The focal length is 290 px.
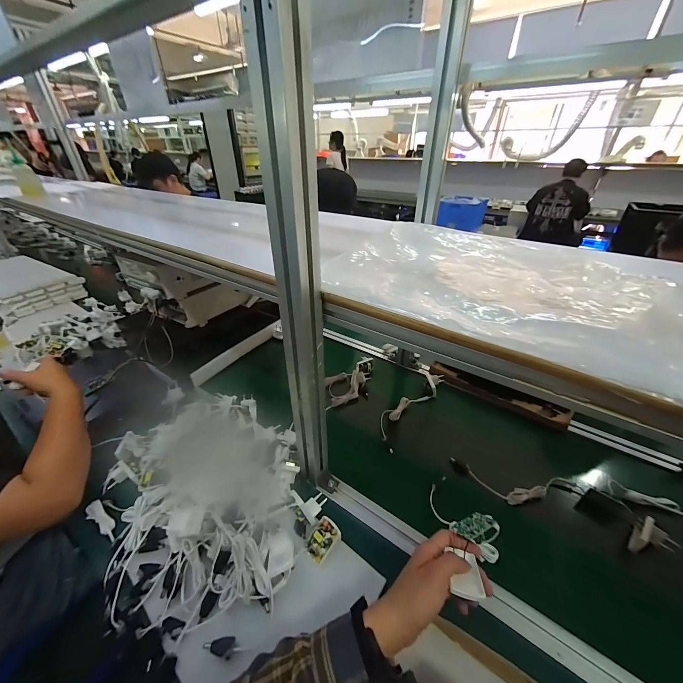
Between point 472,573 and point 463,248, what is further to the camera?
point 463,248

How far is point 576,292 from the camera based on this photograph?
1.191 feet

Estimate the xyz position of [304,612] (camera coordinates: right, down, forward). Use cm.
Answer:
(-5.3, 38.6, 41.1)

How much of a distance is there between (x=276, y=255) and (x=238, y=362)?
0.65 meters

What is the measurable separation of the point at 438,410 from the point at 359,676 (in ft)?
2.84

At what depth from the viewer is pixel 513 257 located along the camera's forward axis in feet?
1.44

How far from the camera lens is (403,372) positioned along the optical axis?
888 millimetres

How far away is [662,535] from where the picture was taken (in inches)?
18.96

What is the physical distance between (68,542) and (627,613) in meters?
1.13

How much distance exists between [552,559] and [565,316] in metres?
0.75

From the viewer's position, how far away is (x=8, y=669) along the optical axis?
64.0 centimetres

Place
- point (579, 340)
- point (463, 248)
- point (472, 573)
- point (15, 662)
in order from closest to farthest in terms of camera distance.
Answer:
point (579, 340) → point (472, 573) → point (463, 248) → point (15, 662)

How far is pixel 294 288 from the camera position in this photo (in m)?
0.34

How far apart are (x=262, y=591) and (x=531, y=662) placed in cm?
38.5

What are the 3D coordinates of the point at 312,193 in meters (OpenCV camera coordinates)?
(-0.031, -0.155, 0.302)

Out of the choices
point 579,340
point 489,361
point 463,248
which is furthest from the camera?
point 463,248

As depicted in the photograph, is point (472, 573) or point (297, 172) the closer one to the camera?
point (297, 172)

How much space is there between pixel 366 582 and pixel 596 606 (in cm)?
54.0

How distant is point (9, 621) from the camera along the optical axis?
561mm

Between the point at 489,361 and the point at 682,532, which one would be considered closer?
the point at 489,361

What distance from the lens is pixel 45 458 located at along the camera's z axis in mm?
479

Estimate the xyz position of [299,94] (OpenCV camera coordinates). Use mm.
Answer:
(-37, -216, 252)

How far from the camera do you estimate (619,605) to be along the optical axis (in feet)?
1.78
